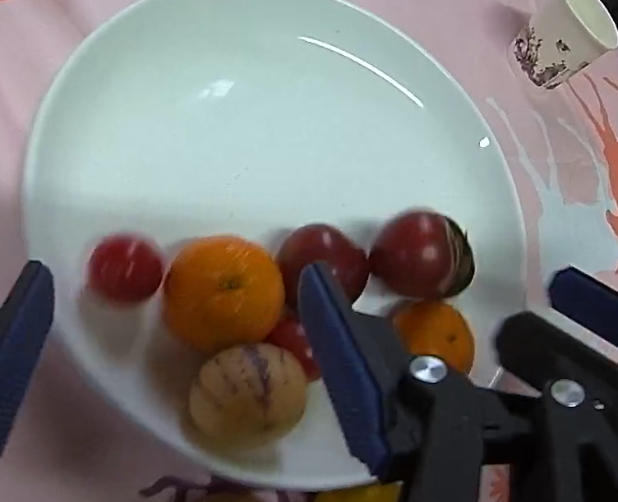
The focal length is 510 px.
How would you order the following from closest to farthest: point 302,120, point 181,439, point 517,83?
point 181,439, point 302,120, point 517,83

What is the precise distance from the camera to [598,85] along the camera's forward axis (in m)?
0.429

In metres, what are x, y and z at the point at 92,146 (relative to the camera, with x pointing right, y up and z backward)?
(-0.093, 0.044, -0.201)

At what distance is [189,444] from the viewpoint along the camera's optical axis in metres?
0.166

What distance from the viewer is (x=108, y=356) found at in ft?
0.576

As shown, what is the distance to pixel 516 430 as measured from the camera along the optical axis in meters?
0.081

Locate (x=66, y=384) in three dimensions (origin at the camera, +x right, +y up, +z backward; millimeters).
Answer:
(-93, -58, -183)

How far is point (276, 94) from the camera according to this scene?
0.262 m

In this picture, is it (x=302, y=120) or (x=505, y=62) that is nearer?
(x=302, y=120)

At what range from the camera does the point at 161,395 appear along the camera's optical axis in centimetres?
18.2

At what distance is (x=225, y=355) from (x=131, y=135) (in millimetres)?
113

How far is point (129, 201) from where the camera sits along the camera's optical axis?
0.211m

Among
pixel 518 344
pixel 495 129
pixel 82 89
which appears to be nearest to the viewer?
pixel 518 344

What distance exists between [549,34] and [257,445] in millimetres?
342

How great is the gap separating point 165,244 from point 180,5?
123mm

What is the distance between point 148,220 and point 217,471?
4.38 inches

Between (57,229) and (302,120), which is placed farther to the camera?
(302,120)

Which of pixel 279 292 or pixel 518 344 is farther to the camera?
pixel 279 292

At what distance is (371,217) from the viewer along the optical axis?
0.266 m

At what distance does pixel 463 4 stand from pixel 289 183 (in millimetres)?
248

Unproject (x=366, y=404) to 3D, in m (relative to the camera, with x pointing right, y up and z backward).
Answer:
(0.011, -0.026, -0.084)

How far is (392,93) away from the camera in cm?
29.1

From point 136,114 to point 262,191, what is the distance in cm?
7.1
